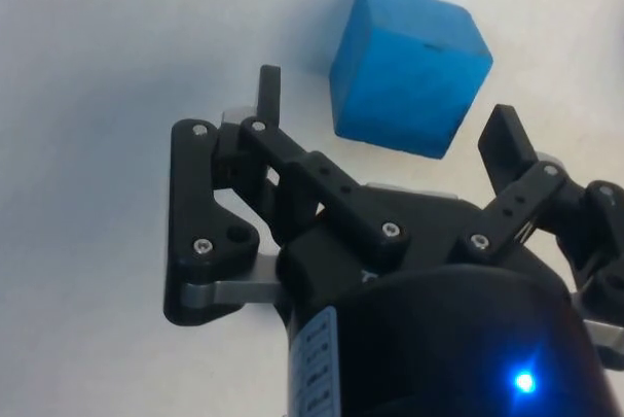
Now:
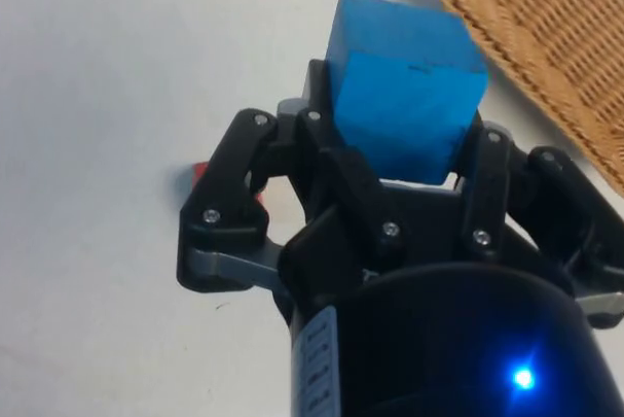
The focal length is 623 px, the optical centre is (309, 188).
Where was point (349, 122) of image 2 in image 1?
moved
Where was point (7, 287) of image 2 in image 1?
[21, 366]
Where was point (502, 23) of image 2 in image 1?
out of view
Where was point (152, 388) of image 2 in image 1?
out of view
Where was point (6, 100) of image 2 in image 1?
[43, 150]
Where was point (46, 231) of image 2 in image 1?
[79, 311]
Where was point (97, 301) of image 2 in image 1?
[133, 392]
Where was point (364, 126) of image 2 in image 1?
moved
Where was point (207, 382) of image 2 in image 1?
out of view
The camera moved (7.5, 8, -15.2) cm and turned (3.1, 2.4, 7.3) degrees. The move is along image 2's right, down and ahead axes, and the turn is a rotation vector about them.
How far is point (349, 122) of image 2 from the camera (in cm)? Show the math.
Same point in image 1: it moved, so can't triangulate
Estimated depth ≈ 18.8 cm
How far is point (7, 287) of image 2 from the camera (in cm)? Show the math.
Same point in image 1: (21, 366)
Lens distortion: small
Without the rotation = (21, 366) rotated by (-3.1, -2.4, -7.3) degrees = (11, 446)
Parallax in y = 446 − 287 = 159 px
Pixels from centre = 446 − 188 = 258 px
Depth = (focal length × move down − pixels from centre × move ahead) ÷ parallax = (623 × 8 − 258 × (-15.2)) ÷ 159 = (4984 − (-3921.6)) ÷ 159 = 8905.6 ÷ 159 = 56.0 cm
